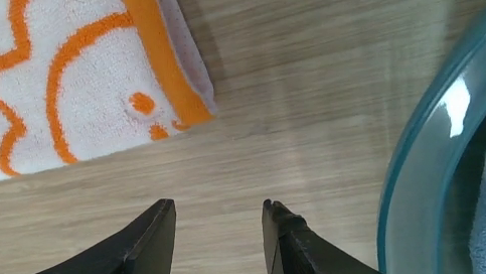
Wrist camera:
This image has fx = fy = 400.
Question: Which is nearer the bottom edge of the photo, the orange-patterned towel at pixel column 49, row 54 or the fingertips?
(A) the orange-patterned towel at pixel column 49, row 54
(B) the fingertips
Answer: (B) the fingertips

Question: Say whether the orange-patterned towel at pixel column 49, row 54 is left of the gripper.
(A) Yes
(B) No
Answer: (A) Yes

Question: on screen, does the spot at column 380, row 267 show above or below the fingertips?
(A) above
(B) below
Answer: (B) below

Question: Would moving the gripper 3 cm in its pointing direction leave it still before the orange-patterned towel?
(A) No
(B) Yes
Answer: (B) Yes

